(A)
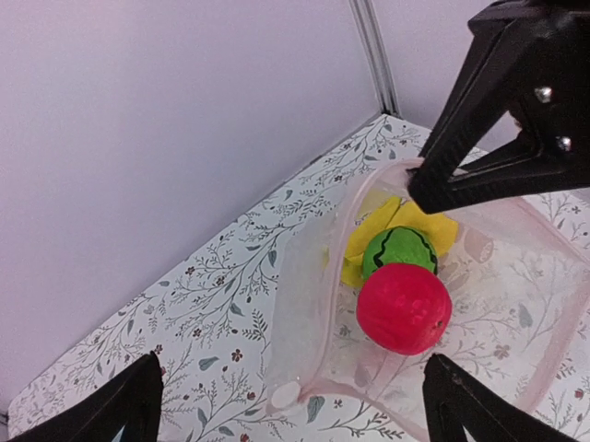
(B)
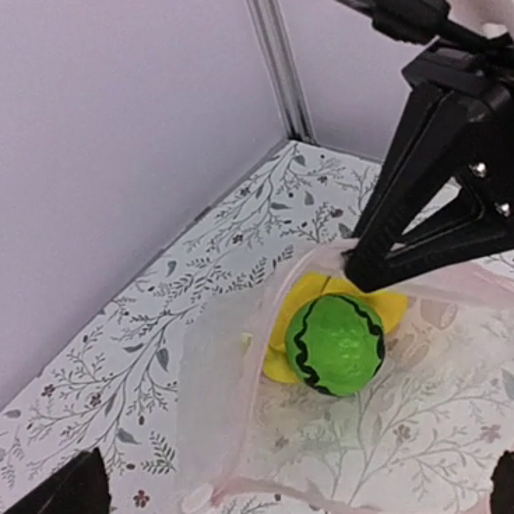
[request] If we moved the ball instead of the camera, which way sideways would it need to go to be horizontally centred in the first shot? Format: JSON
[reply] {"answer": "left"}
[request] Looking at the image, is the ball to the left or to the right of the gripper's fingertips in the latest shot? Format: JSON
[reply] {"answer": "right"}
